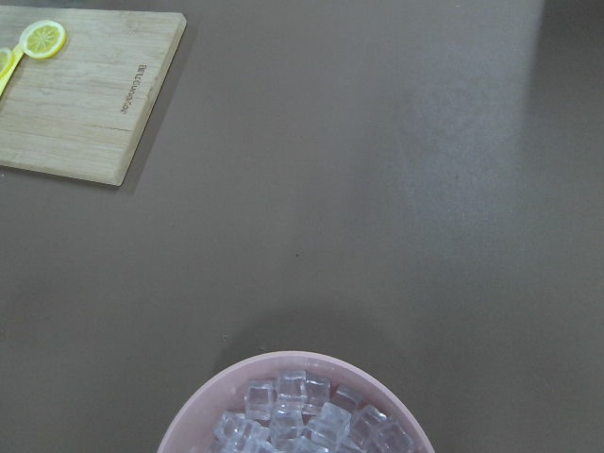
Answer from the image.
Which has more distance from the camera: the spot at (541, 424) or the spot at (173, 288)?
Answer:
the spot at (173, 288)
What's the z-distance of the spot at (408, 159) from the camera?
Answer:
about 44.5 cm
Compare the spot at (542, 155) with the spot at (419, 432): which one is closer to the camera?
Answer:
the spot at (419, 432)
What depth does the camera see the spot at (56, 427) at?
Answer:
about 42.6 cm
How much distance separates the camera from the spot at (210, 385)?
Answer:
about 31.1 cm
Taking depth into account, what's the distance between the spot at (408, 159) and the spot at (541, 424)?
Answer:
about 25.9 cm
